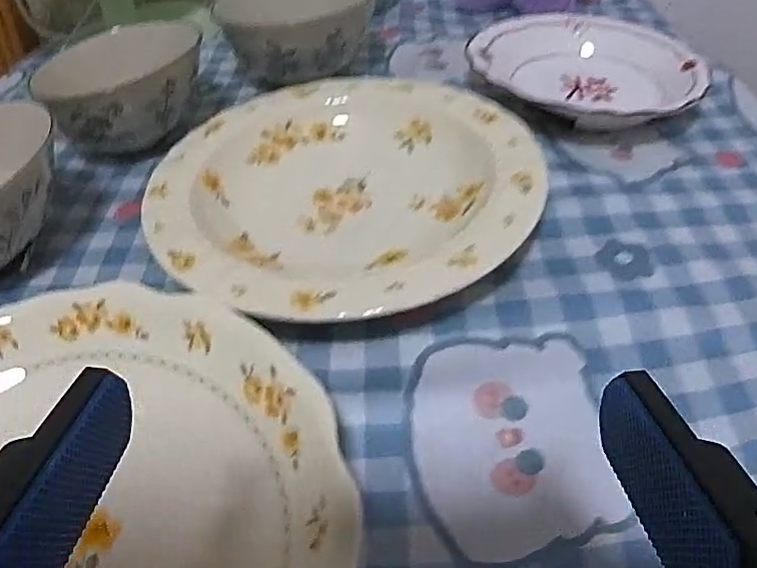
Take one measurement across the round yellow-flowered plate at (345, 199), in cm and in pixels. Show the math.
Actual size ≈ 19.7 cm
Edges: (141, 212), (547, 188)
Size in the image = sqrt((547 - 141)^2 + (212 - 188)^2) = 407 px
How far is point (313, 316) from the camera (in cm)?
23.1
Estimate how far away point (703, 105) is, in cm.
40.3
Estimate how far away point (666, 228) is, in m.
0.297
